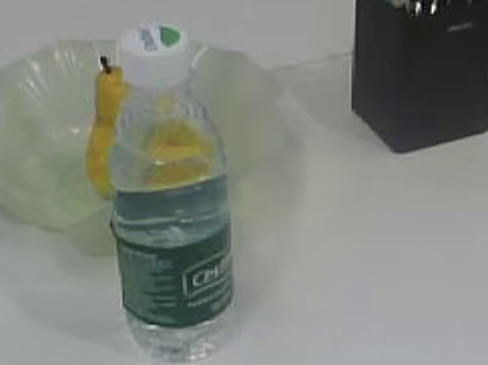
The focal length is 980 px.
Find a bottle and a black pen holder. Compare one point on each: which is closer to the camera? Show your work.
Bottle: pixel (169, 157), depth ≈ 45.6 cm
Black pen holder: pixel (424, 85), depth ≈ 65.4 cm
Compare the depths: 45.6 < 65.4
Closer to the camera: bottle
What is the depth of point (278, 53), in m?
0.806
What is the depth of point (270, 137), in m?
0.616
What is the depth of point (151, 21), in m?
0.858
